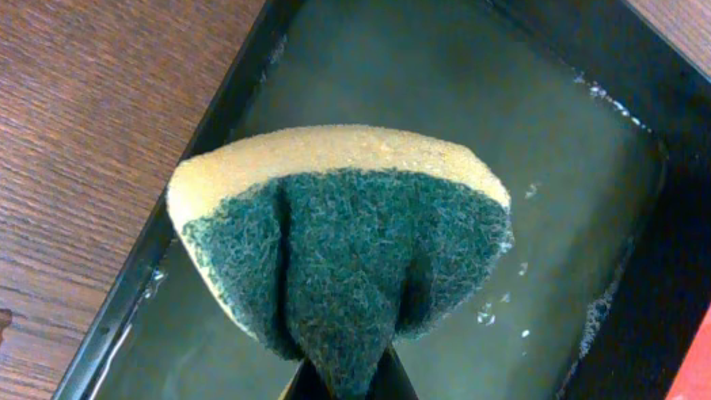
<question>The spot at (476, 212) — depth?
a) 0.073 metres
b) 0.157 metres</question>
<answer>a</answer>
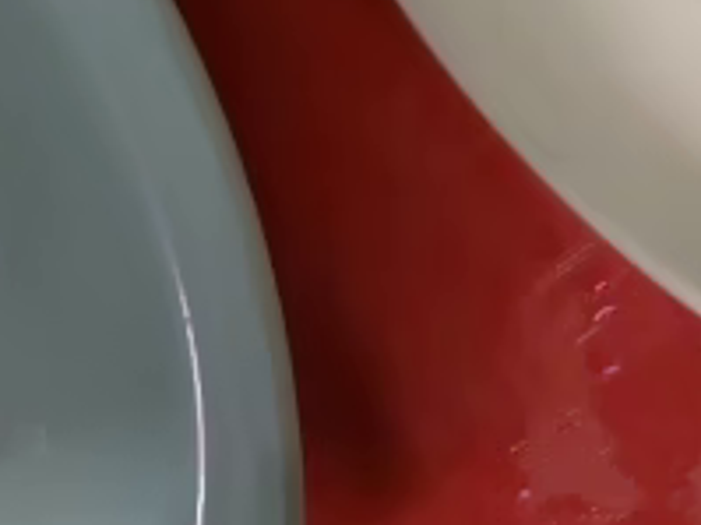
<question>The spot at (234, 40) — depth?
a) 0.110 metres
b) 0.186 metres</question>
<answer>a</answer>
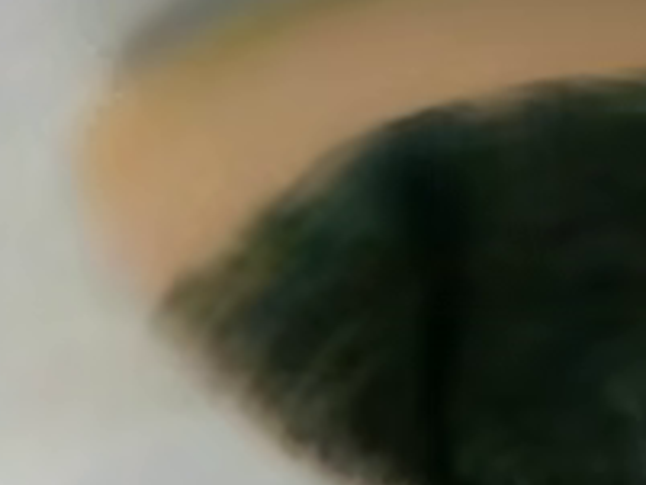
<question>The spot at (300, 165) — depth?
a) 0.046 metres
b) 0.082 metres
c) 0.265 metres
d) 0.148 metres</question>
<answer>b</answer>
